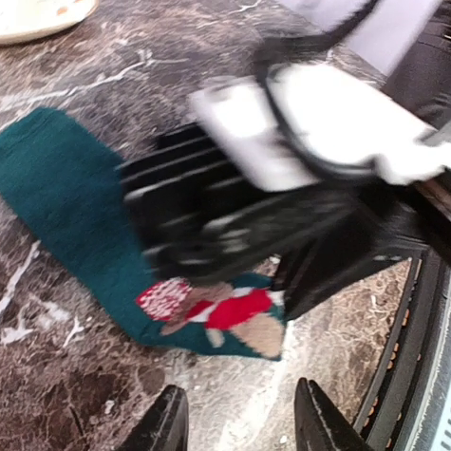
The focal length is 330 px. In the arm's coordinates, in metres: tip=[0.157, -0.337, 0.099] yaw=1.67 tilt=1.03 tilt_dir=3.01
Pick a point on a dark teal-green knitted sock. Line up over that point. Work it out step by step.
Dark teal-green knitted sock: pixel (55, 175)
Where the gripper would land: (181, 400)
Offset right in the picture: about -0.101 m
Offset up in the picture: about 0.131 m
Picture right, in the arm's axes = (cos(yaw), sin(yaw)) = (cos(1.67), sin(1.67)) = (-0.099, 0.995)
Picture up, in the arm's axes = (-sin(yaw), cos(yaw)) = (-0.995, -0.099)
Move = offset right * picture right + offset up * picture up = -0.101 * (-0.099, 0.995) + 0.131 * (-0.995, -0.099) = (-0.120, -0.113) m
Target = tip + move = (0.157, -0.337) + (-0.120, -0.113) = (0.037, -0.450) m
Distance to move = sqrt((-0.120)^2 + (-0.113)^2) = 0.165 m
Lined up before moving (within 0.02 m)? 0.165 >= 0.02, so no
